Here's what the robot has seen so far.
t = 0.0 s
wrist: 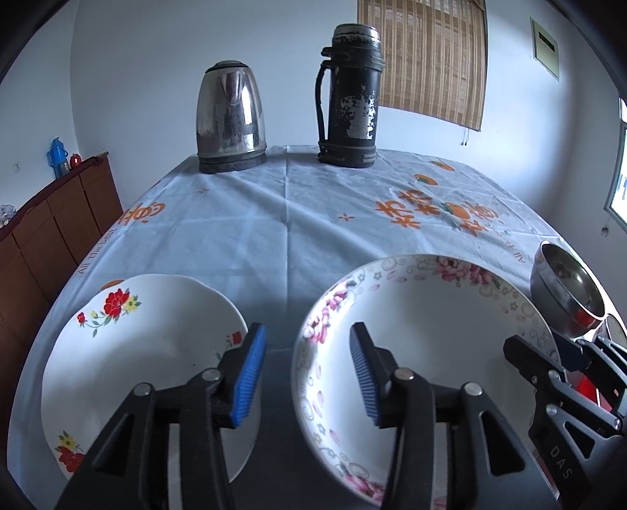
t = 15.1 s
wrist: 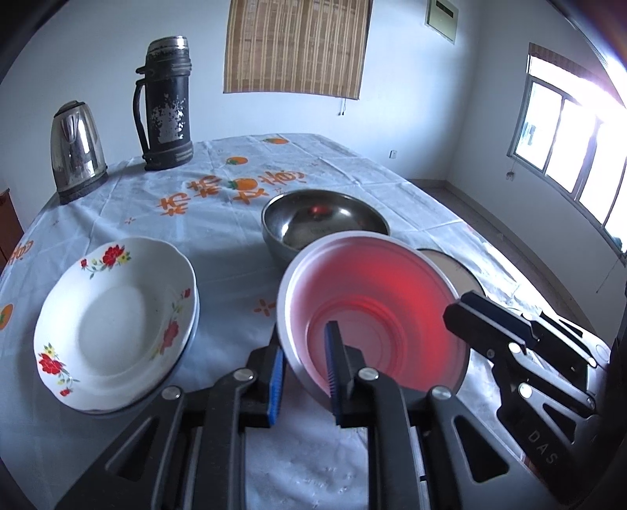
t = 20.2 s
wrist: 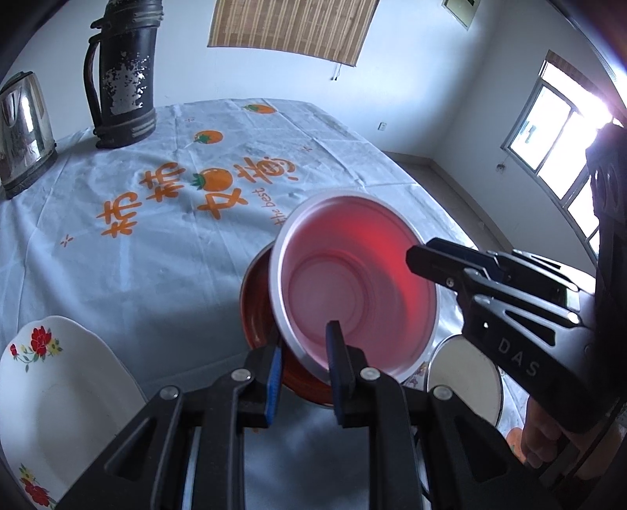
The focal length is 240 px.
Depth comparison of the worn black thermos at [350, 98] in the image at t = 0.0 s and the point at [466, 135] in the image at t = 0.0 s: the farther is the point at [466, 135] in the image at t = 0.0 s.
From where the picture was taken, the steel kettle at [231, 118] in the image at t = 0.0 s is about 395 millimetres away.
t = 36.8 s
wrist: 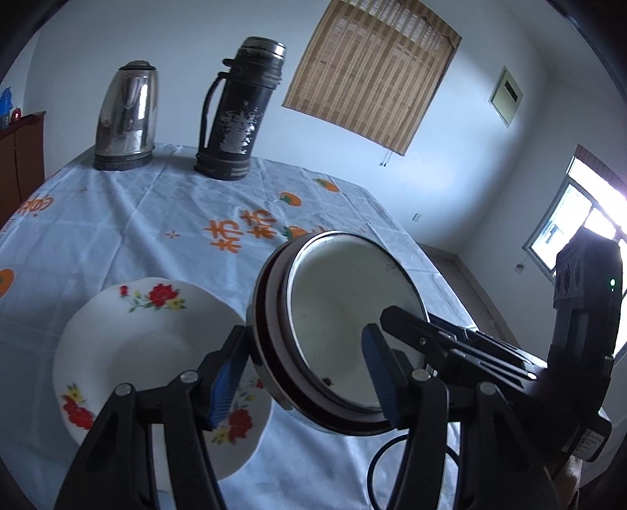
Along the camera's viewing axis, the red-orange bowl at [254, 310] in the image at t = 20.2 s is 133 millimetres out.
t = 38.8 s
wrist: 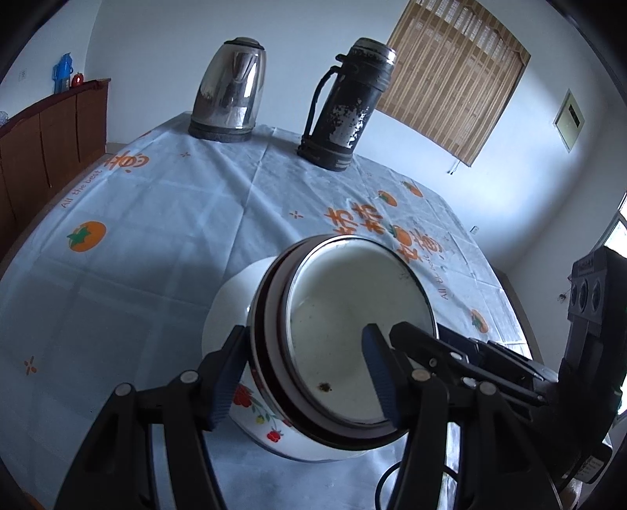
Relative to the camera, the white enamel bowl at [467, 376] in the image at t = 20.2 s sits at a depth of 172 millimetres.
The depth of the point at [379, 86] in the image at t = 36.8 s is 1439 millimetres.
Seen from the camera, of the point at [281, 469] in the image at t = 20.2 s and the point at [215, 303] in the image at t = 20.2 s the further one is the point at [215, 303] in the image at t = 20.2 s.
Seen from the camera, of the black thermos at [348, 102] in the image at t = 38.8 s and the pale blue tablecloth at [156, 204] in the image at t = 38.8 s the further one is the black thermos.
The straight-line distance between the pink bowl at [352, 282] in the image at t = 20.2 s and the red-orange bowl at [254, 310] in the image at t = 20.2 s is 79 millimetres.
